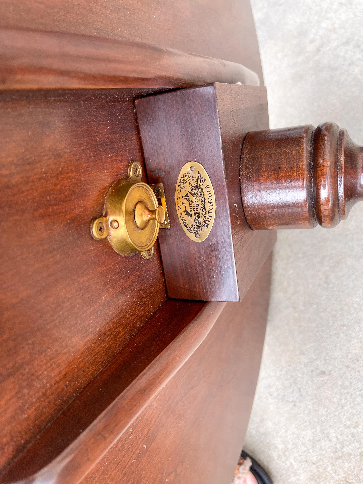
[request] what is distance between the oval brass medallion at (195, 201) and the wooden block at (218, 155)
Answer in centimeters. A rough figure will do.
[reply] The direct distance between the oval brass medallion at (195, 201) and the wooden block at (218, 155) works out to 3 centimetres.
[request] Can you estimate how far the spot at (224, 17) is from the brass latch at (132, 215)? Answer in centimeters. A rough figure will do.
[reply] The Euclidean distance from the brass latch at (132, 215) to the spot at (224, 17) measures 25 centimetres.
[request] Where along the depth axis is the brass catch plate, counting from the camera? Answer in centimeters. A rough figure will do.
[reply] In camera coordinates, the brass catch plate has a depth of 35 centimetres.
[request] Depth reading at the spot at (224, 17)? Answer in centimeters. A rough figure will do.
[reply] The camera depth at the spot at (224, 17) is 46 centimetres.
